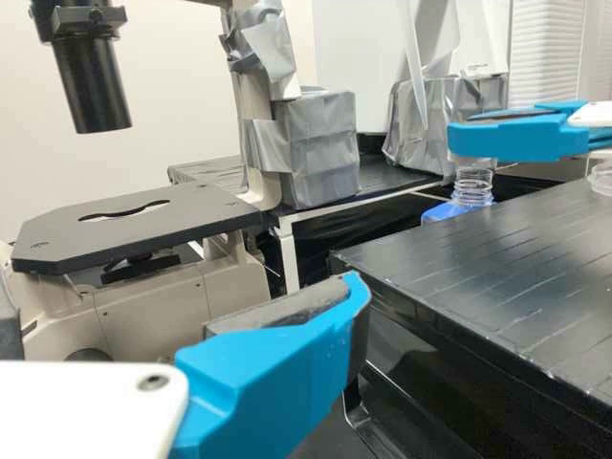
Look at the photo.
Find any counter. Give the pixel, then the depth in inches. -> <497, 277>, 10 inches
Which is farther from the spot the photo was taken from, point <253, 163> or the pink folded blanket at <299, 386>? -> I don't see the pink folded blanket anywhere in the frame.
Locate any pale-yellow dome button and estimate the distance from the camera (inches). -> No pale-yellow dome button in view, so I can't say.
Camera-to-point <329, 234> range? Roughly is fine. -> 32 inches
